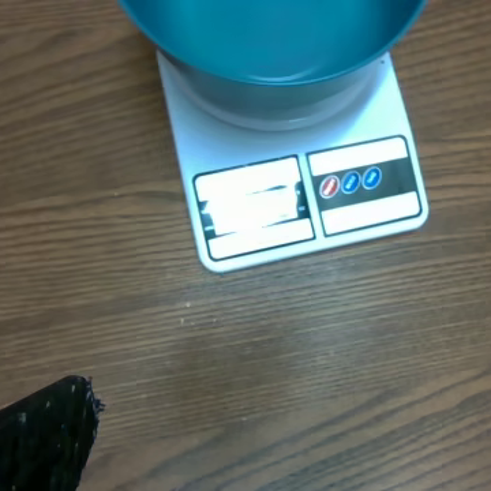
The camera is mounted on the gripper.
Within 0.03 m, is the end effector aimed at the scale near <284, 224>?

No.

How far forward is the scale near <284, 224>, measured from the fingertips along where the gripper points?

18.8 cm in the pointing direction.

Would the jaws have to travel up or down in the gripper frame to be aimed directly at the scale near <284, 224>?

It's down in the gripper's frame.

